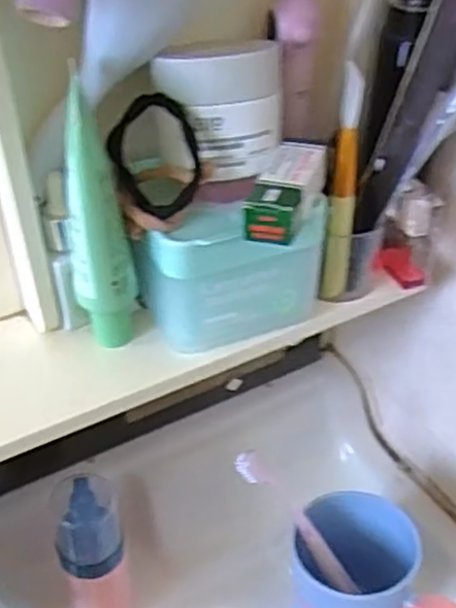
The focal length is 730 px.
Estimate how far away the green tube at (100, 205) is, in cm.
37.1
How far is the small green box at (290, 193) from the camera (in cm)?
36.4
